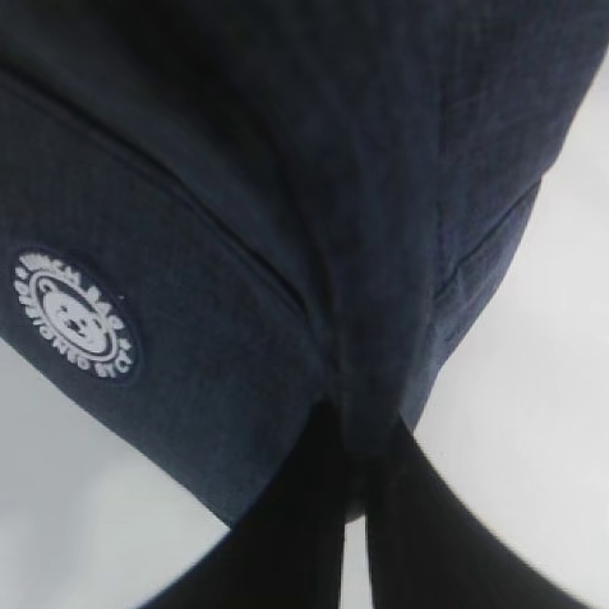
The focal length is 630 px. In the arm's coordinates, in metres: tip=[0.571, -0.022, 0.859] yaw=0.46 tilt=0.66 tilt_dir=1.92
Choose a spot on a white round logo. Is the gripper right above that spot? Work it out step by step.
White round logo: pixel (73, 313)
Going straight down, the gripper lands at: (329, 471)
Offset right in the image ≈ -0.064 m
Offset up in the image ≈ 0.034 m
Image right, in the arm's axes = (cos(yaw), sin(yaw)) = (cos(0.46), sin(0.46)) = (0.896, 0.444)
Image up, in the arm's axes = (-sin(yaw), cos(yaw)) = (-0.444, 0.896)
Move = offset right * image right + offset up * image up = -0.064 * (0.896, 0.444) + 0.034 * (-0.444, 0.896) = (-0.072, 0.002) m
New position = tip + move = (0.571, -0.022) + (-0.072, 0.002) = (0.499, -0.020) m
Distance to move = sqrt((-0.072)^2 + 0.002^2) = 0.072 m
Lined up (within 0.02 m)? 0.072 >= 0.02, so no
